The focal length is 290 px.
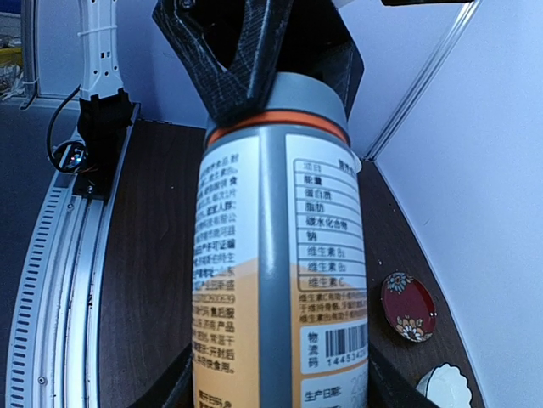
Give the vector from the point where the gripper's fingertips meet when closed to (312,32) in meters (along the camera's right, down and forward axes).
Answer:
(0.018, -0.143, 0.040)

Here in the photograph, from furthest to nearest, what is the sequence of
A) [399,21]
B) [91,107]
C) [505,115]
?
[399,21] > [505,115] > [91,107]

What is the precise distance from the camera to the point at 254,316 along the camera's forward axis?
60 millimetres

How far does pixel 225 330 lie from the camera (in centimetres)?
6.1

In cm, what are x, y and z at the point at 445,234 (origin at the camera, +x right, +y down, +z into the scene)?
(43.1, 8.1, 64.1)

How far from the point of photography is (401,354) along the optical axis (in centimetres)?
44.5

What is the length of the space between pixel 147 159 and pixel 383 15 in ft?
2.103

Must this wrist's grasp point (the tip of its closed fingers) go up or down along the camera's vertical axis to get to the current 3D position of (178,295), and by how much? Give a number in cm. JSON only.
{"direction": "down", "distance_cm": 7.9}

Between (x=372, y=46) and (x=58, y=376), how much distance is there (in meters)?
0.892

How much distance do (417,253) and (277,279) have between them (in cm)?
70.8

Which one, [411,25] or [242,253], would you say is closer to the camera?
[242,253]

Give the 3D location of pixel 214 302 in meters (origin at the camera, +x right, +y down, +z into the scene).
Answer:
(-0.015, 0.024, 0.065)

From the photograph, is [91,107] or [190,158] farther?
[190,158]

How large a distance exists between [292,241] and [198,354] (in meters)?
0.039

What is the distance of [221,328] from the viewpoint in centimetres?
6.2

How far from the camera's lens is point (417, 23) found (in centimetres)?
59.4

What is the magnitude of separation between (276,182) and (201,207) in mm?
24

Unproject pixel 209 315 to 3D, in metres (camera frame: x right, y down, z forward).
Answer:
(-0.016, 0.028, 0.065)

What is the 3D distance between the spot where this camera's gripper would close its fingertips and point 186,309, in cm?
32.4

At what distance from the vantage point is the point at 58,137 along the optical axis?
1.538ft

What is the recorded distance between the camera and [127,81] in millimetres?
576

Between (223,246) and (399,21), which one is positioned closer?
(223,246)

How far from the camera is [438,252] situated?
654mm

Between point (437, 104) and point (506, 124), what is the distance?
0.227m

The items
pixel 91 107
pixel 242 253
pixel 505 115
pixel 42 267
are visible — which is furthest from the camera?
pixel 505 115

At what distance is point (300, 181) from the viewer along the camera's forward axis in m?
0.070

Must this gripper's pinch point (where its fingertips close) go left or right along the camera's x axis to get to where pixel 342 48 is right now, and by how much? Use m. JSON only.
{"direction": "right", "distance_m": 0.033}
